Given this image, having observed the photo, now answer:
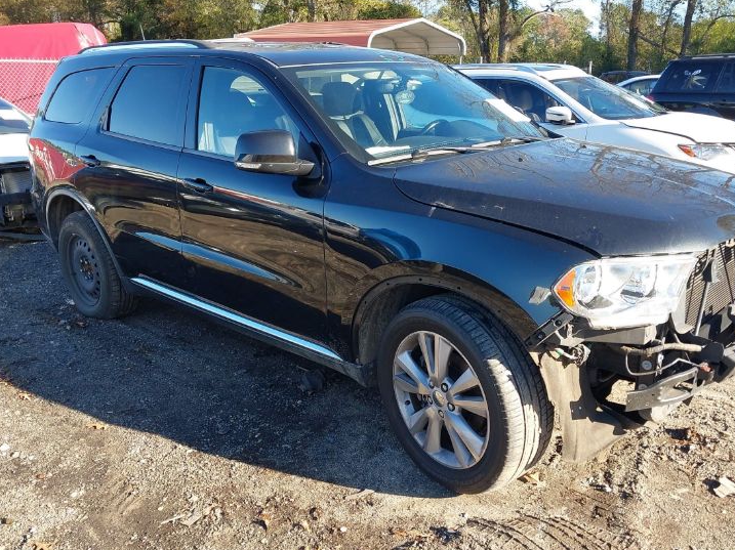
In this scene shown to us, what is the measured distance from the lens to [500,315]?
2.76 m

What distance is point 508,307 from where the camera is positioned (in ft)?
8.87

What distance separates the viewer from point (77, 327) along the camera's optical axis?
17.5 ft

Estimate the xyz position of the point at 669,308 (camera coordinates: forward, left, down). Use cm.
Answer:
(262, -115, 13)

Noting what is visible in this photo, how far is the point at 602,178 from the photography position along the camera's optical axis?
10.1 feet

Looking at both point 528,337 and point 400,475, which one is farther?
point 400,475

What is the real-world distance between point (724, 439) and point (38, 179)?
5111 millimetres

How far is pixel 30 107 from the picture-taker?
54.7ft

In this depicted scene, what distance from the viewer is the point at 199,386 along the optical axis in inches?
169

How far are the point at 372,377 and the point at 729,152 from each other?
5.49 meters

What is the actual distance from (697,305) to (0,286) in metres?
5.84

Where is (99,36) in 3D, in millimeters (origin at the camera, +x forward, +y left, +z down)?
(19491, 7406, -6613)

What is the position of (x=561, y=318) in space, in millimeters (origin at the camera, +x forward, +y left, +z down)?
(2570, -719, 160)

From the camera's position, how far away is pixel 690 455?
10.9ft

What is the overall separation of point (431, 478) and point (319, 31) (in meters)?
19.2

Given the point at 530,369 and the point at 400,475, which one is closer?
the point at 530,369

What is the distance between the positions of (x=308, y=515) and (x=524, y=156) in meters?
2.01

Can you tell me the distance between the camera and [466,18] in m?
30.6

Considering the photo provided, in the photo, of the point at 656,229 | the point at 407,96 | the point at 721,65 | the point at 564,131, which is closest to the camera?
the point at 656,229

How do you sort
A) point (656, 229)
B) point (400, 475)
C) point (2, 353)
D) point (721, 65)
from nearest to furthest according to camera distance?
point (656, 229) → point (400, 475) → point (2, 353) → point (721, 65)

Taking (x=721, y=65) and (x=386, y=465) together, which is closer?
(x=386, y=465)

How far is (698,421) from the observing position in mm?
3586

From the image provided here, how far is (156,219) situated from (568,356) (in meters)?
2.75
